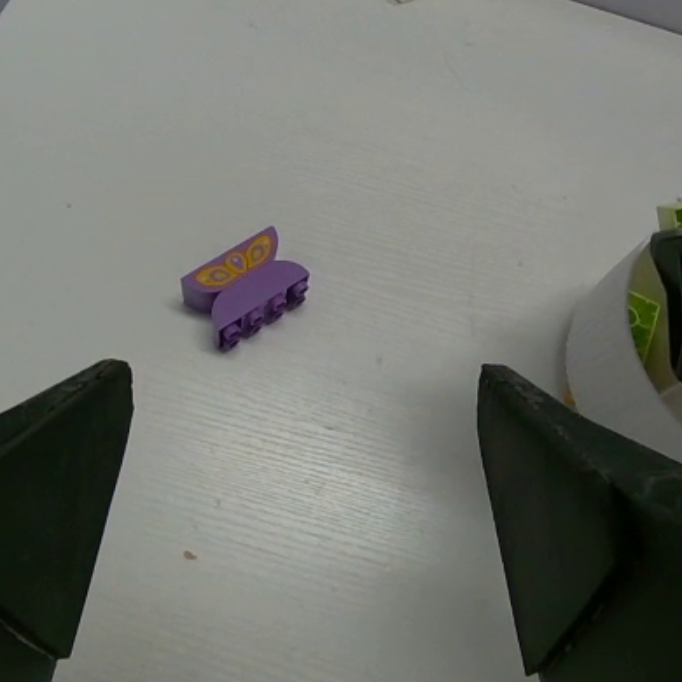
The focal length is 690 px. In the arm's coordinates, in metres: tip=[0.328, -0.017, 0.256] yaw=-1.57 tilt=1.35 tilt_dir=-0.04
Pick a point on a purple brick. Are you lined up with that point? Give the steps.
Purple brick: pixel (247, 287)
Spot straight below the gripper: (242, 533)
Gap right in the picture ≈ -0.007 m
Gap up in the picture ≈ 0.128 m
Picture right, in the arm's axes = (cos(yaw), sin(yaw)) = (cos(-1.57), sin(-1.57)) = (0.001, -1.000)
Picture up, in the arm's axes = (-sin(yaw), cos(yaw)) = (1.000, 0.001)
Move = gap right · picture right + gap up · picture up = -0.007 · (0.001, -1.000) + 0.128 · (1.000, 0.001) = (0.128, 0.007) m
New position = tip + move = (0.328, -0.017) + (0.128, 0.007) = (0.456, -0.010) m
Distance to move = √(0.128² + 0.007²) = 0.128 m
Lined up (within 0.02 m)? 0.128 ≥ 0.02, so no
